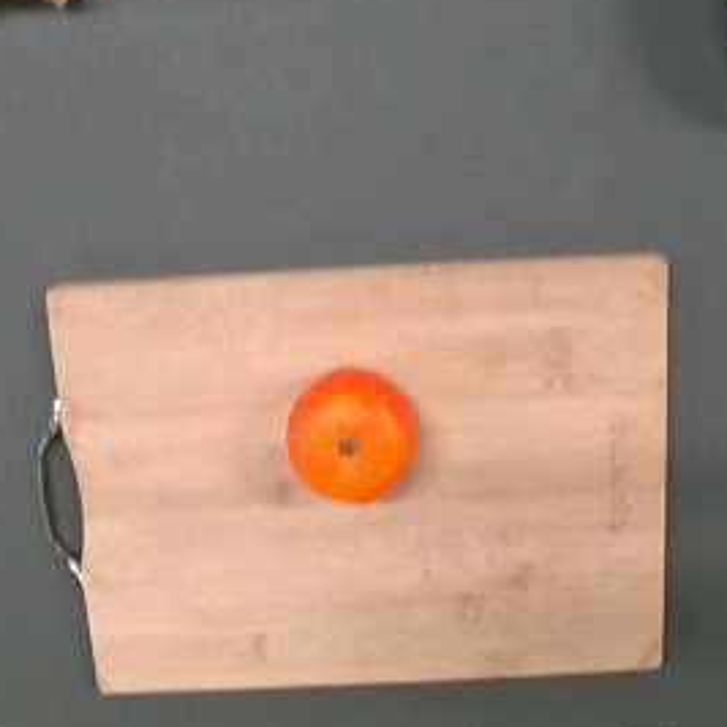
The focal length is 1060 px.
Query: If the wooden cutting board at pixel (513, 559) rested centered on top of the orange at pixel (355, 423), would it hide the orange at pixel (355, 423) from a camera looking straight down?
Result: Yes
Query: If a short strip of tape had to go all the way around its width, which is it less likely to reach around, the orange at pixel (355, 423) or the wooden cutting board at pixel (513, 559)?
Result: The wooden cutting board
